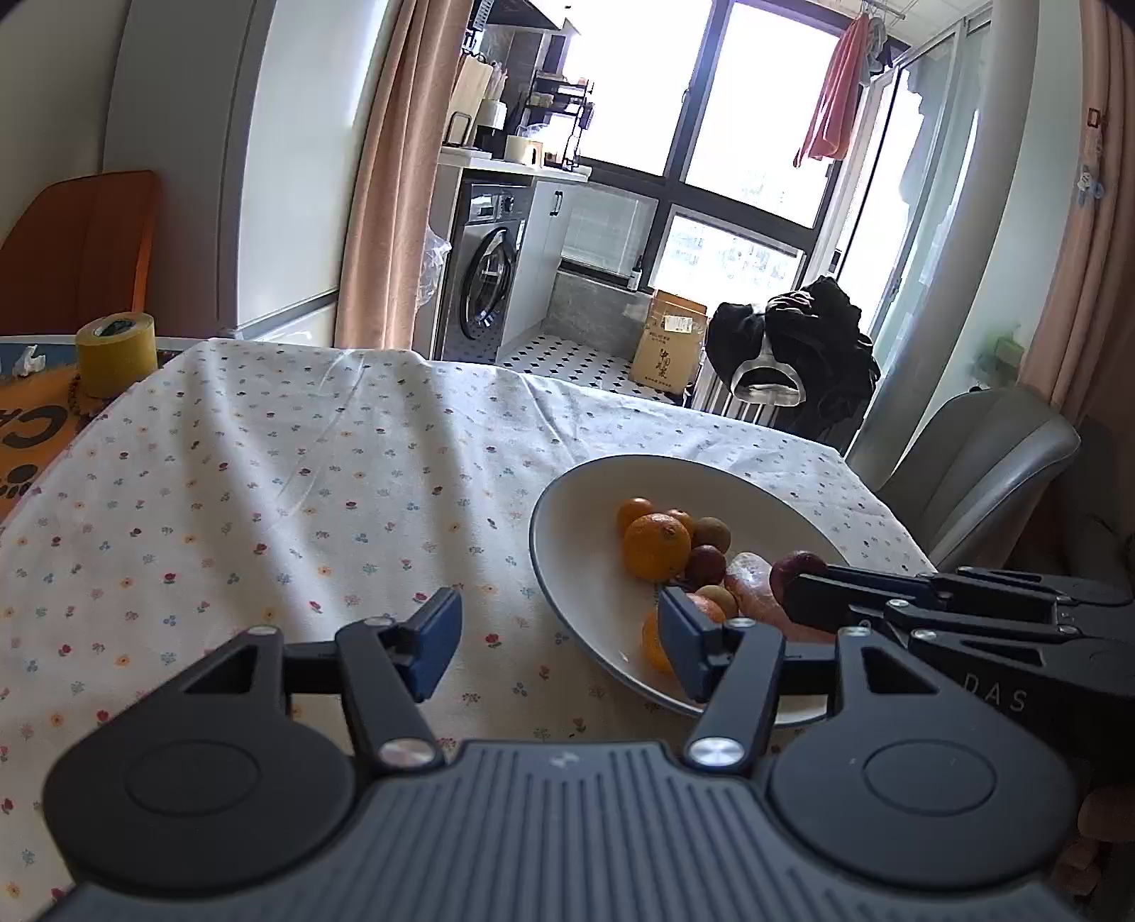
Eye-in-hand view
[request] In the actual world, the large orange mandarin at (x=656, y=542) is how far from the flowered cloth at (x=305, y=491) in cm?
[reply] 21.1 centimeters
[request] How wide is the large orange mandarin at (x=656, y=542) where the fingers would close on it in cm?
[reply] 3.9 centimeters
